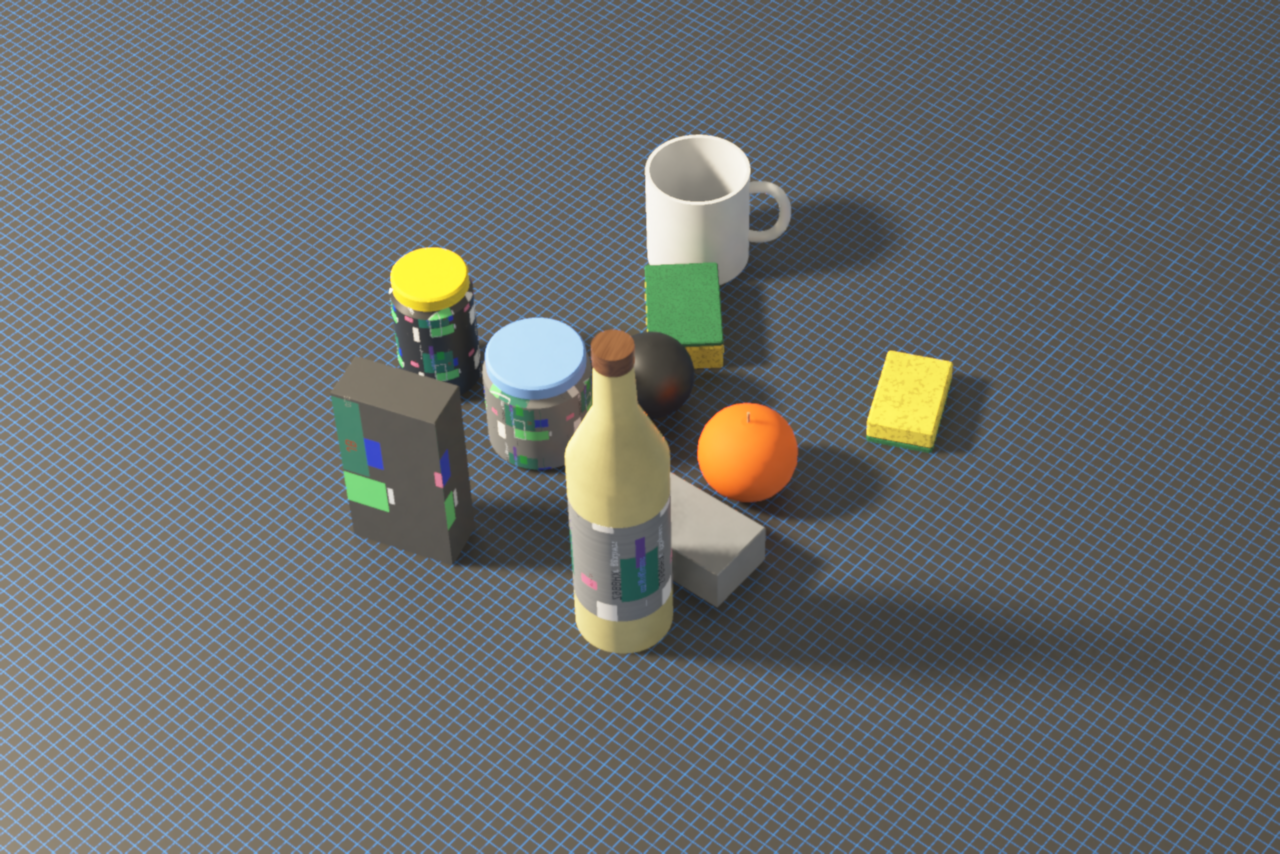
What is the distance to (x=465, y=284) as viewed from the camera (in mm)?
1985

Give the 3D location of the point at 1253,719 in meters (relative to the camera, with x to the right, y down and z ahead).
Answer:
(0.459, 0.219, 1.819)

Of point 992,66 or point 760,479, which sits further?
point 992,66

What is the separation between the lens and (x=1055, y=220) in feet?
7.196

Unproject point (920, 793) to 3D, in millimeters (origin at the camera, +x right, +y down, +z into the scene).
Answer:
(206, 269, 1781)

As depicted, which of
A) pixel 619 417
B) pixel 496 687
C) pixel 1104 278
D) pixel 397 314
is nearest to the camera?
pixel 619 417

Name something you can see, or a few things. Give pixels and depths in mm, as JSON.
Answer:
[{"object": "mug", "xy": [709, 221], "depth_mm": 2087}, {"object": "box", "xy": [404, 459], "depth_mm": 1860}]

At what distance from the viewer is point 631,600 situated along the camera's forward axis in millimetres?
1827

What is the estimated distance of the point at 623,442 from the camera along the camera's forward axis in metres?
1.720

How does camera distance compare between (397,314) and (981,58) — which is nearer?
(397,314)

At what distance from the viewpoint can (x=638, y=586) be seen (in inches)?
71.52

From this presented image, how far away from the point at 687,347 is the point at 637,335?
64mm

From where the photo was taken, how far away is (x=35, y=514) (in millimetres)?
1983

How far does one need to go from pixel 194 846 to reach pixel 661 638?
0.387 meters

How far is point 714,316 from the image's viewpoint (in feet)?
6.802

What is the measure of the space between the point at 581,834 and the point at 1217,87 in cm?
101.8

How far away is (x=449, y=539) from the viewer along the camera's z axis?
191.3 centimetres

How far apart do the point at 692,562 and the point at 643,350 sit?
0.204 m
